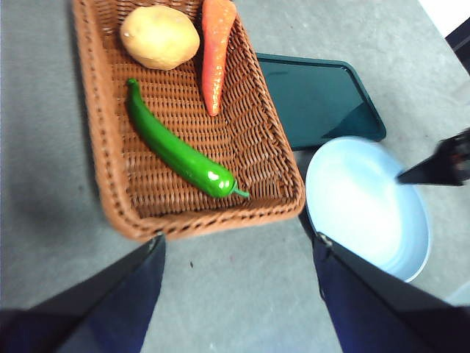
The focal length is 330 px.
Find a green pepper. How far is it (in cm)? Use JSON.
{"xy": [206, 174], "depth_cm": 31.6}
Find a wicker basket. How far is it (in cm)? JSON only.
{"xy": [147, 201], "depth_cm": 31.2}
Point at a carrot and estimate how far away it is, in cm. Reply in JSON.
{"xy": [219, 12], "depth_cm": 38.8}
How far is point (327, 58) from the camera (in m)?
0.597
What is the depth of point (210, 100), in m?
0.381
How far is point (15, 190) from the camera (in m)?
0.276
